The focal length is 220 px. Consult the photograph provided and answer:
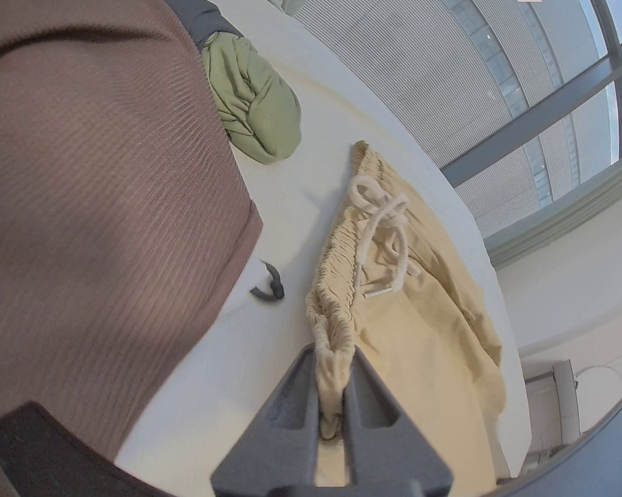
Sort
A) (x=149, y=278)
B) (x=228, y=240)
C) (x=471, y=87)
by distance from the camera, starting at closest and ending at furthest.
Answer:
(x=149, y=278) < (x=228, y=240) < (x=471, y=87)

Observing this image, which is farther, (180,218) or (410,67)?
(410,67)

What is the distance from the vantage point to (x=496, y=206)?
1.264 metres

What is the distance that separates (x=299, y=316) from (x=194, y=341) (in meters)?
0.062

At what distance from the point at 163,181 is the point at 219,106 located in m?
0.090

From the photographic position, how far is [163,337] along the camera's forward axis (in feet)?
0.237

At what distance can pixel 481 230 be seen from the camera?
145.3 centimetres

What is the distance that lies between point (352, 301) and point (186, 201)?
0.098 meters

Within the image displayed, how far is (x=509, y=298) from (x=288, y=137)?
7.299ft

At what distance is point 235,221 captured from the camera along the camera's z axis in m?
0.111

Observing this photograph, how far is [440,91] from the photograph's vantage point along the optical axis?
86.9 centimetres

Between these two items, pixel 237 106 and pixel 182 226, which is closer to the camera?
pixel 182 226

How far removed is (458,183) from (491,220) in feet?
1.821

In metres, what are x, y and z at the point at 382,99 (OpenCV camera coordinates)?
(0.378, -0.797, 0.970)

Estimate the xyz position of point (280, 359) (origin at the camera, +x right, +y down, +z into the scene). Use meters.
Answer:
(-0.017, 0.060, 0.111)

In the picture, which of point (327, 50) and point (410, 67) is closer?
point (327, 50)

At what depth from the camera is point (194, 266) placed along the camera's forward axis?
87 millimetres

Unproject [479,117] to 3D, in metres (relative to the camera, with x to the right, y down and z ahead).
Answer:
(0.986, -0.759, 0.924)

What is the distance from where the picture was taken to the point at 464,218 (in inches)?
34.65

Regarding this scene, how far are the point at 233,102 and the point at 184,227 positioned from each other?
10.9 cm

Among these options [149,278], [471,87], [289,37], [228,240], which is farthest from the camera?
[471,87]

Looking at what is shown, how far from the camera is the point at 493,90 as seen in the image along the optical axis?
0.773 metres

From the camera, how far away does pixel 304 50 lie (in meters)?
0.386
